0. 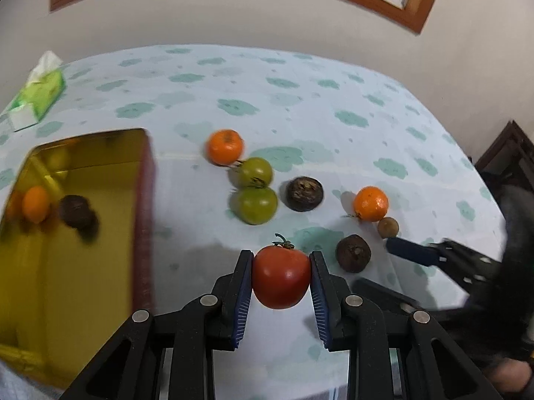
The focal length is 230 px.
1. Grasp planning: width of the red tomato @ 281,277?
3.2 centimeters.
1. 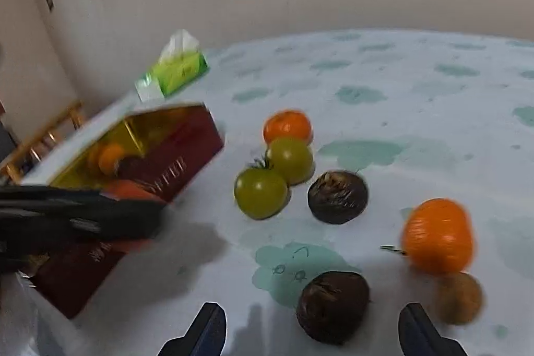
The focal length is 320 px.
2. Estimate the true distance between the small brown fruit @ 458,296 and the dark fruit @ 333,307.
5.6 centimeters.
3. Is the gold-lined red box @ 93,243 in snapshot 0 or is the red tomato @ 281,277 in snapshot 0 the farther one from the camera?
The gold-lined red box.
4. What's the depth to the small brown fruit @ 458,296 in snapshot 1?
12.8 centimeters.
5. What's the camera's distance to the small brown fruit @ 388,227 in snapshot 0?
22.6 centimeters.
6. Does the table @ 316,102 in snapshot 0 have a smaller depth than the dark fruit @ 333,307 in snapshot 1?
No.
